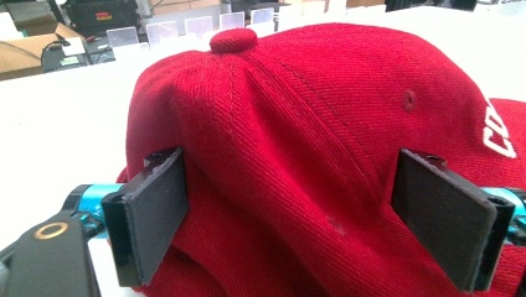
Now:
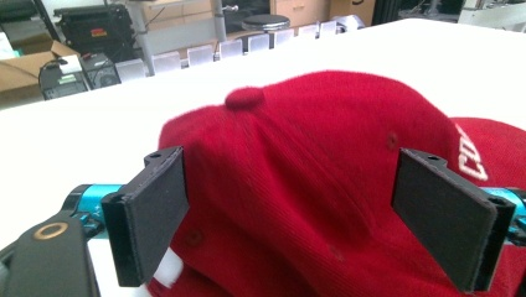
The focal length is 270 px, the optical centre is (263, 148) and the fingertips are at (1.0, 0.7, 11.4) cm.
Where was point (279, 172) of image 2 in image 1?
[271, 126]
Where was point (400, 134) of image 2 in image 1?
[418, 94]
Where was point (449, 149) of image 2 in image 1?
[473, 119]
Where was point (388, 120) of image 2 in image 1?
[406, 77]
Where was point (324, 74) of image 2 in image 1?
[331, 25]
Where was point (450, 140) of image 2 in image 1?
[476, 109]
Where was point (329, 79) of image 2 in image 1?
[337, 29]
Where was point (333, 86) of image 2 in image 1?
[341, 35]
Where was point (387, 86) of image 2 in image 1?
[405, 39]
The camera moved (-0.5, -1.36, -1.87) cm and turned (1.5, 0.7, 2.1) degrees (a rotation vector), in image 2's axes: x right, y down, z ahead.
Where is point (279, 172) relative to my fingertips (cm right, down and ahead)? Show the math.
Same point in image 1: (271, 126)
Lens distortion: small
Without the rotation = (271, 126) rotated by (-1.5, -0.7, -2.1) degrees = (267, 133)
Disparity in y = 133 − 172 = -39 px
Pixels from centre = 133 − 148 = -15 px
Depth = (focal length × move down − pixels from centre × move ahead) / disparity = (270 × (-1.36) − (-15) × (-1.87)) / (-39) = (-367.2 − 28.05) / (-39) = -395.25 / (-39) = 10.1 cm
Right of the camera = (x − centre x) × depth / focal length = (279 − 263) × 10.1 / 270 = 0.6 cm
Down from the camera = (y − centre y) × depth / focal length = (172 − 148) × 10.1 / 270 = 0.9 cm
From the fingertips = (right, down, depth) − fingertips = (0.6, 0.9, 10.1) − (1.0, 0.7, 11.4) = (-0.4, 0.2, -1.3) cm
If I closed now, would that point be between the fingertips? yes
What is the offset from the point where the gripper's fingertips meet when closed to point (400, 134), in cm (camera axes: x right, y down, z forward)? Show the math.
Same point in image 1: (418, 94)
Lens distortion: small
Without the rotation = (418, 94) rotated by (-1.5, -0.7, -2.1) degrees = (411, 96)
Disparity in y = 96 − 134 = -38 px
Pixels from centre = 96 − 148 = -52 px
Depth = (focal length × move down − pixels from centre × move ahead) / disparity = (270 × (-1.36) − (-52) × (-1.87)) / (-38) = (-367.2 − 97.24) / (-38) = -464.44 / (-38) = 12.2 cm
Right of the camera = (x − centre x) × depth / focal length = (400 − 263) × 12.2 / 270 = 6.2 cm
Down from the camera = (y − centre y) × depth / focal length = (134 − 148) × 12.2 / 270 = -0.6 cm
From the fingertips = (right, down, depth) − fingertips = (6.2, -0.6, 12.2) − (1.0, 0.7, 11.4) = (5.2, -1.3, 0.8) cm
If I closed now, would that point be between the fingertips? no
